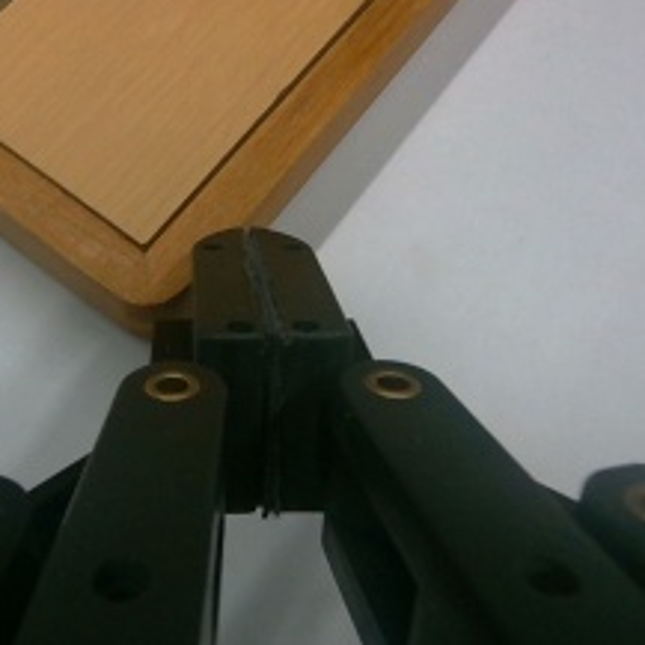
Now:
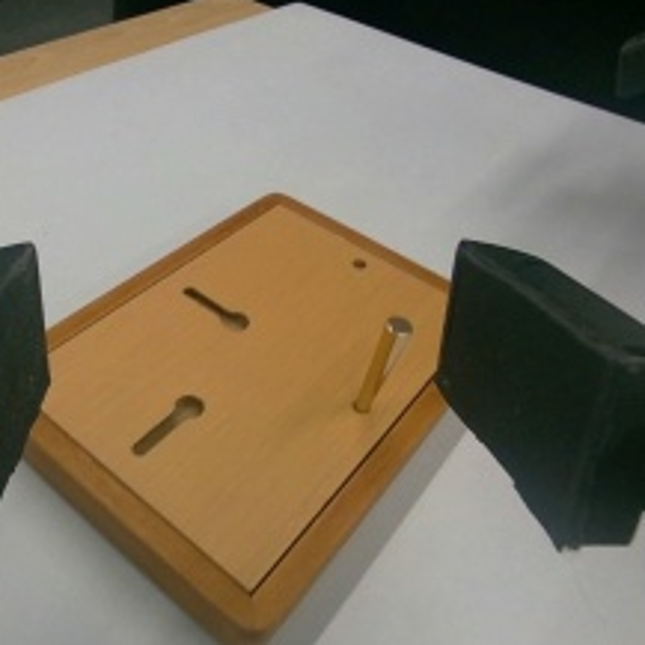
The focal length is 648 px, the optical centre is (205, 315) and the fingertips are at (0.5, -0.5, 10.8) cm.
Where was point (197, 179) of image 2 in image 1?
out of view
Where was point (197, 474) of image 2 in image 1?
[59, 63]
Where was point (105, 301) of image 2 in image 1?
out of view
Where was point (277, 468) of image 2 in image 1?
[197, 44]
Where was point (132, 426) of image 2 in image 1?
out of view
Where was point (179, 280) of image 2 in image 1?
out of view
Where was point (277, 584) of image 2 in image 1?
[188, 228]
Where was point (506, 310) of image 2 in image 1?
out of view
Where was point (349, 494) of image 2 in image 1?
[323, 77]
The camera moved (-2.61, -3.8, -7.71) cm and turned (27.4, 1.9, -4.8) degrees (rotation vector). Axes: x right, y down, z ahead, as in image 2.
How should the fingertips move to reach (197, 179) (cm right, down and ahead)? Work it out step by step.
Same point in image 1: out of view, so can't triangulate
Depth ≈ 35.8 cm
Right of the camera = (x − centre x) × depth ÷ focal length = (197 − 205) × 35.8 ÷ 648 = -0.4 cm
Down from the camera = (y − centre y) × depth ÷ focal length = (179 − 315) × 35.8 ÷ 648 = -7.5 cm
From the fingertips = (right, down, depth) − fingertips = (-0.4, -7.5, 35.8) − (0.5, -0.5, 10.8) = (-0.9, -7.0, 25.0) cm
Between the fingers? no
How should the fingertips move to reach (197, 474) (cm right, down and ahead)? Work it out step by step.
Same point in image 1: (59, 63)
Lens distortion: small
Without the rotation = (59, 63) rotated by (-27.4, -1.9, 4.8) degrees = (54, 372)
Parallax in x = 54 − 197 = -143 px
Pixels from centre = 54 − 205 = -151 px
Depth = (focal length × move right − pixels from centre × move ahead) ÷ parallax = (648 × (-2.61) − (-151) × (-7.71)) ÷ (-143) = (-1691.28 − 1164.21) ÷ (-143) = -2855.49 ÷ (-143) = 20.0 cm
Right of the camera = (x − centre x) × depth ÷ focal length = (197 − 205) × 20.0 ÷ 648 = -0.2 cm
Down from the camera = (y − centre y) × depth ÷ focal length = (474 − 315) × 20.0 ÷ 648 = 4.9 cm
From the fingertips = (right, down, depth) − fingertips = (-0.2, 4.9, 20.0) − (0.5, -0.5, 10.8) = (-0.7, 5.4, 9.2) cm
Between the fingers? no
